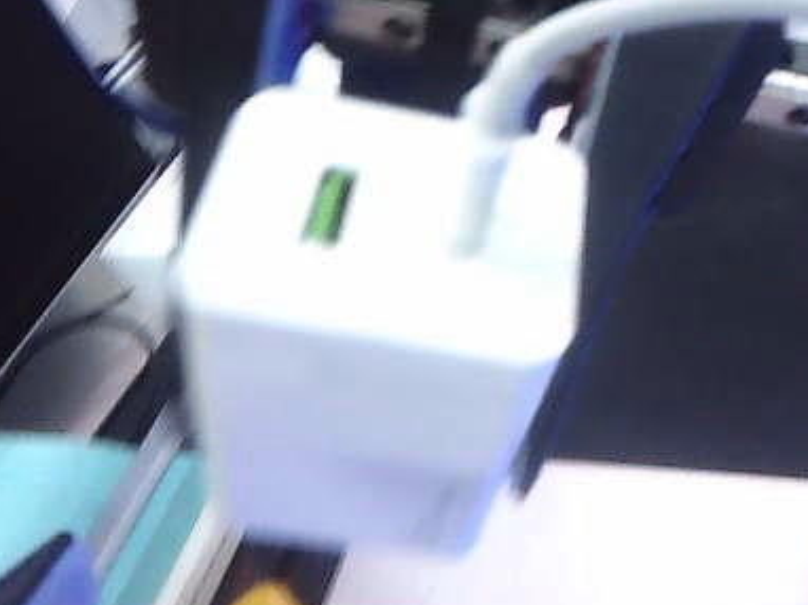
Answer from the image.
- find the forward offset of the white adapter at (371, 358) from the fingertips along the approach axis
- 0.020 meters.
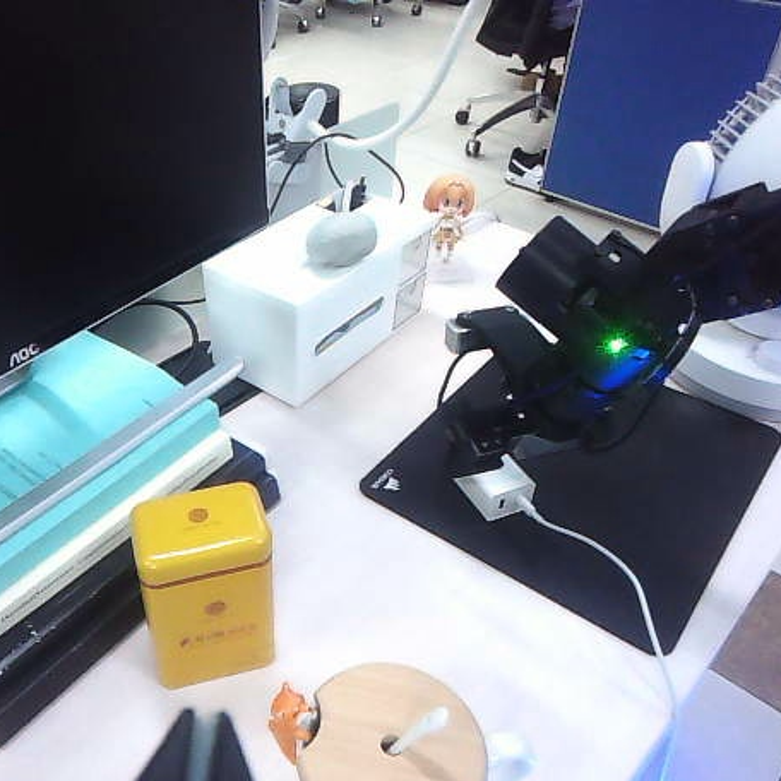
- find the forward offset of the yellow tin at (202, 543) from the fingertips along the approach axis
1) 0.177 meters 2) 0.540 meters 3) 0.310 meters
- 3
